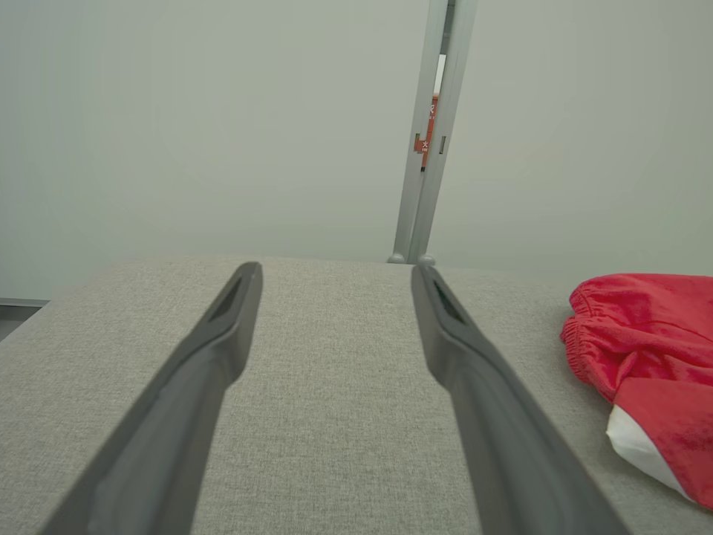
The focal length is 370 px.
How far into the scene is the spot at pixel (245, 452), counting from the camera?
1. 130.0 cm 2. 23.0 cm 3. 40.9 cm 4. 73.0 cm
2
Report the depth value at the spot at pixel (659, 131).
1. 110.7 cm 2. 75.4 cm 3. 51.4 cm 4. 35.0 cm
2
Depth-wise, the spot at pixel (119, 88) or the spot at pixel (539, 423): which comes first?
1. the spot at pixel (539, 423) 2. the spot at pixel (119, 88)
1
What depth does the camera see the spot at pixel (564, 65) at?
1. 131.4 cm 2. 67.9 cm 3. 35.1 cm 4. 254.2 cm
2
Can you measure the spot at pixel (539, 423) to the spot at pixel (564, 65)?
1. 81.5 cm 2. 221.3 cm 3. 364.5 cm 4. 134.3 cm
1
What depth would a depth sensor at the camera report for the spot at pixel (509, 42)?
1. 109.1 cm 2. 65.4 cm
2
